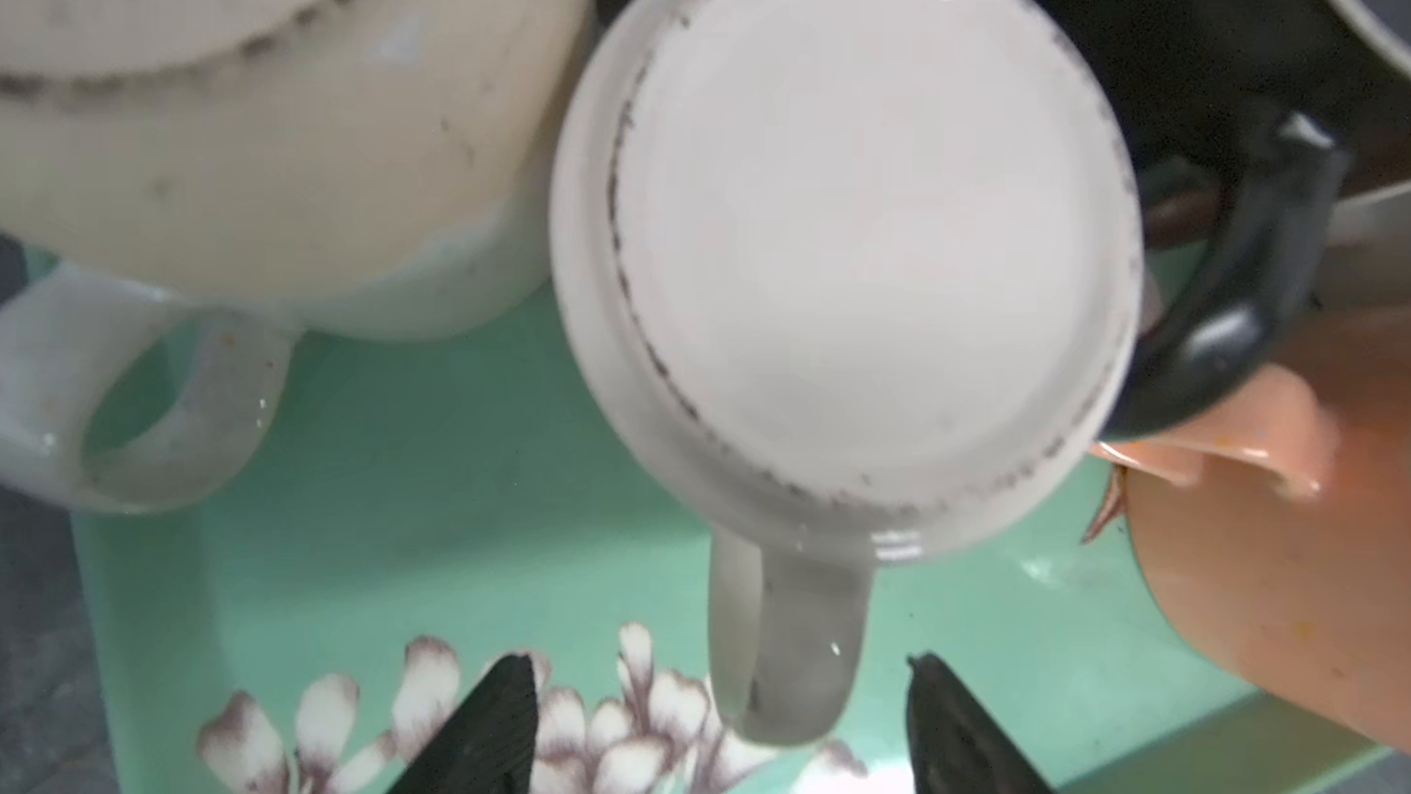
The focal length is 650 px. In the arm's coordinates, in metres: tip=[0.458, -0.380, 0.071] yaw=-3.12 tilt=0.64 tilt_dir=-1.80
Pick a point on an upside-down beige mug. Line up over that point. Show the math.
Upside-down beige mug: pixel (201, 26)
Where the gripper would land: (670, 588)
Error right in the picture ≈ -0.054 m
Error up in the picture ≈ 0.069 m
Picture right, in the arm's axes = (cos(yaw), sin(yaw)) = (cos(-3.12), sin(-3.12)) = (-1.000, -0.022)
Picture up, in the arm's axes = (-sin(yaw), cos(yaw)) = (0.022, -1.000)
Move = error right × picture right + error up × picture up = -0.054 × (-1.000, -0.022) + 0.069 × (0.022, -1.000) = (0.056, -0.068) m
New position = tip + move = (0.458, -0.380) + (0.056, -0.068) = (0.514, -0.448) m
Length of the move = √(0.056² + (-0.068)²) = 0.088 m
Already lined up (within 0.02 m)? 0.088 ≥ 0.02, so no
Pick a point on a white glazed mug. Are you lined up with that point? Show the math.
White glazed mug: pixel (845, 228)
Where the gripper would land: (670, 588)
Error right in the picture ≈ 0.011 m
Error up in the picture ≈ 0.058 m
Picture right, in the arm's axes = (cos(yaw), sin(yaw)) = (cos(-3.12), sin(-3.12)) = (-1.000, -0.022)
Picture up, in the arm's axes = (-sin(yaw), cos(yaw)) = (0.022, -1.000)
Move = error right × picture right + error up × picture up = 0.011 × (-1.000, -0.022) + 0.058 × (0.022, -1.000) = (-0.010, -0.058) m
New position = tip + move = (0.458, -0.380) + (-0.010, -0.058) = (0.448, -0.438) m
Length of the move = √((-0.010)² + (-0.058)²) = 0.059 m
Lined up (within 0.02 m)? 0.059 ≥ 0.02, so no
